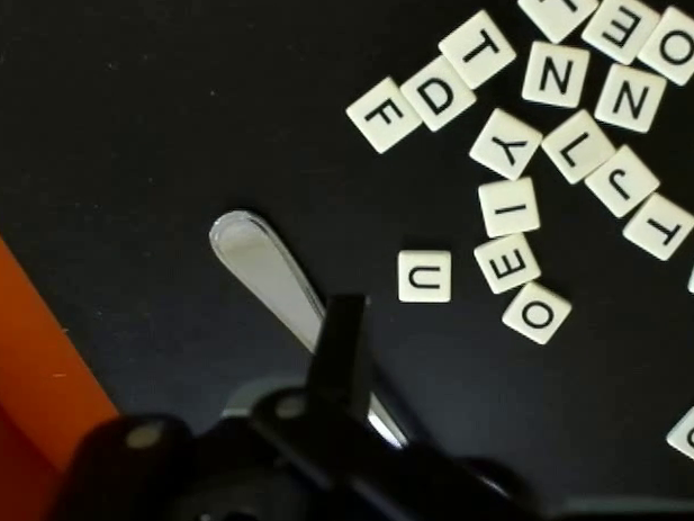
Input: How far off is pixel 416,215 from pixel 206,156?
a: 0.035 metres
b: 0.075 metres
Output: b
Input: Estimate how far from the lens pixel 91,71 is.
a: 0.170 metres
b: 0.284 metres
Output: b
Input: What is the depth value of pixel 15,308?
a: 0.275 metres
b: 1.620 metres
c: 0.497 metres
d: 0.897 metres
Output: d
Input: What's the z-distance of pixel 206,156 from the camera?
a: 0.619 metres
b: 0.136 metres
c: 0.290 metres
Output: c
